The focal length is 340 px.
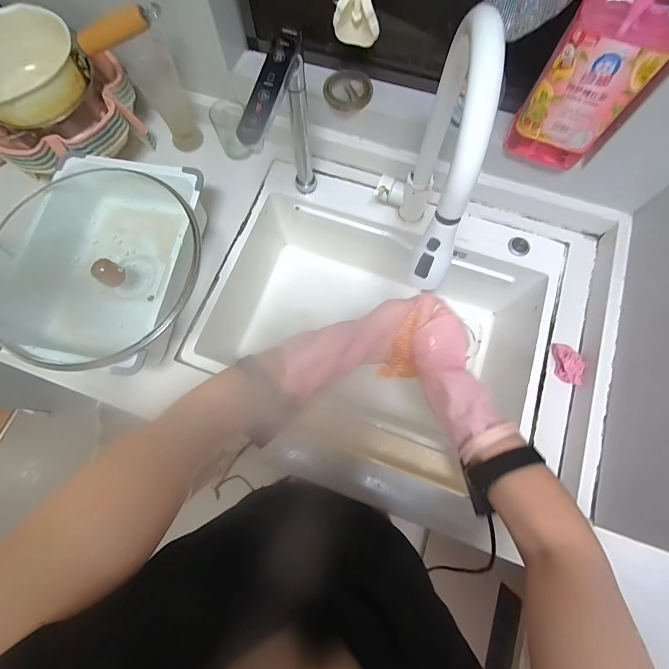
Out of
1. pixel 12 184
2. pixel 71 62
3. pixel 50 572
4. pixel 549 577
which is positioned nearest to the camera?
pixel 50 572

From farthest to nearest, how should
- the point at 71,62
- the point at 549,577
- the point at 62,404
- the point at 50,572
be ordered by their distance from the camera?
1. the point at 62,404
2. the point at 71,62
3. the point at 549,577
4. the point at 50,572

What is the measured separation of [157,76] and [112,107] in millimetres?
95

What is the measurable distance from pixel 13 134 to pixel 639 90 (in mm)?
924

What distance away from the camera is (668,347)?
50.8cm

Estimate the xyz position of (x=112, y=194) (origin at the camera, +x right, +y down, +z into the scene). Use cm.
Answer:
(-40.7, -25.7, 62.4)

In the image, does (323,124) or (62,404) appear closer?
(323,124)

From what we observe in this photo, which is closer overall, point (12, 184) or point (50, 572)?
point (50, 572)

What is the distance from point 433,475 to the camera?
0.53m

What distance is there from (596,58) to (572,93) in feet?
0.13

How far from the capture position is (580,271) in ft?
2.05

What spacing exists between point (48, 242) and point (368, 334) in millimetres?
565

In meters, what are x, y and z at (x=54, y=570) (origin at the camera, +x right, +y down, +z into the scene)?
(-0.147, 0.124, 0.178)

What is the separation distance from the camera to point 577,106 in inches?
17.52

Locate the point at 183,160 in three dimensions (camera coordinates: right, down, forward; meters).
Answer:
(-0.311, -0.358, 0.700)

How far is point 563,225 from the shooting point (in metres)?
0.64

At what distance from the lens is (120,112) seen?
0.60 m

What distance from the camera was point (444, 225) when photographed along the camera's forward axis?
1.158ft

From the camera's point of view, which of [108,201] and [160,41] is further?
[108,201]

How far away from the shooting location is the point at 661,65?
384 mm

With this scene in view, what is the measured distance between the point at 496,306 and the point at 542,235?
0.774 ft

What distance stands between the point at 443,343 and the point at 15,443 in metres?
1.74

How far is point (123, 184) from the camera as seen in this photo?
629 mm
